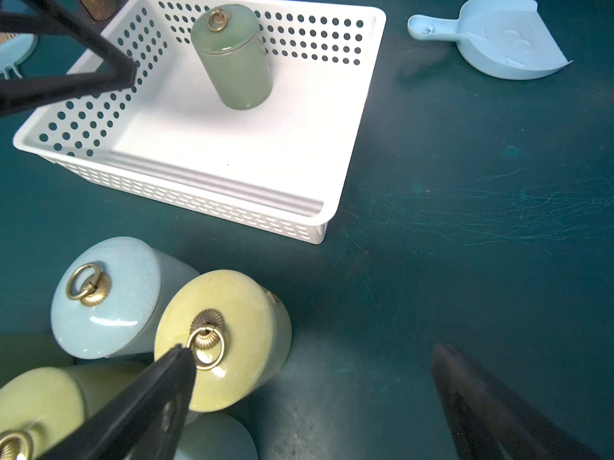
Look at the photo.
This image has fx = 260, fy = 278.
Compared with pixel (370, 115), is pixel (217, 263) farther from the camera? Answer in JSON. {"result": false}
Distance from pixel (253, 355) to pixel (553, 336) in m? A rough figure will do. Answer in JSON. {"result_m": 0.27}
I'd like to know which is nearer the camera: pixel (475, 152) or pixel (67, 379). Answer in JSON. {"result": "pixel (67, 379)"}
